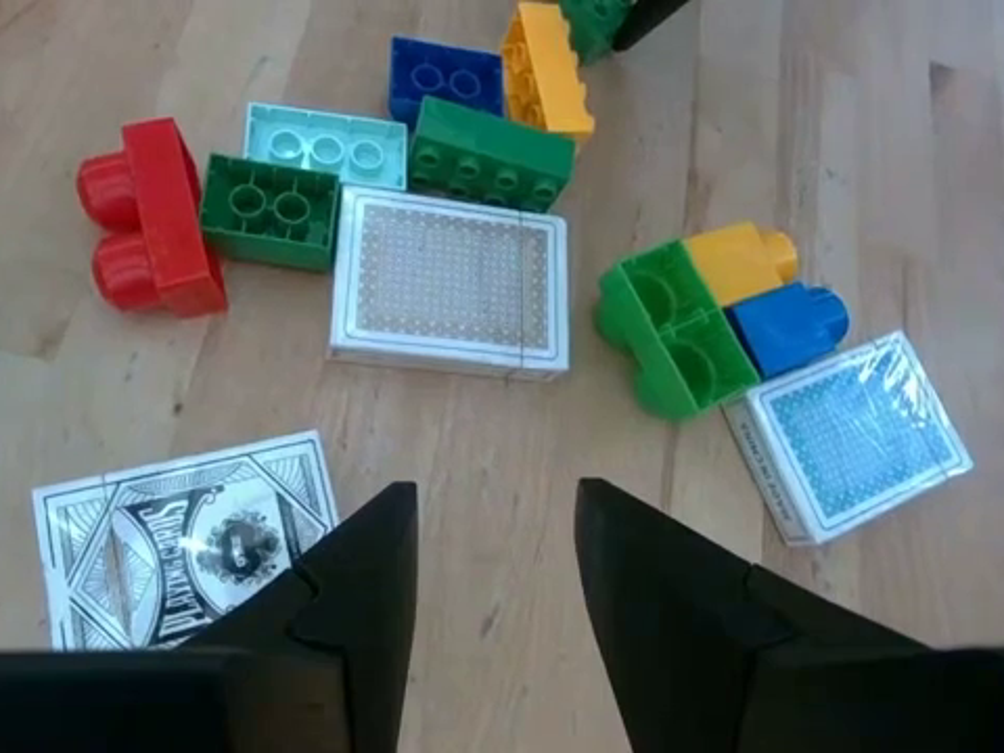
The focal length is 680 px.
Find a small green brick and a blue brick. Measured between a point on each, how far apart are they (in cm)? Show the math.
Small green brick: at (659, 314), depth ≈ 25.7 cm
Blue brick: at (454, 74), depth ≈ 28.1 cm
Offset in the image plane ≈ 12.8 cm
Depth offset = 28.1 - 25.7 = 2.4 cm
Total distance = √(offset in the image plane² + depth offset²) = √(12.8² + 2.4²) = 13.0 cm
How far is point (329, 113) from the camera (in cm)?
27.0
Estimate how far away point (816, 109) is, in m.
0.349
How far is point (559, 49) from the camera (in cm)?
28.4
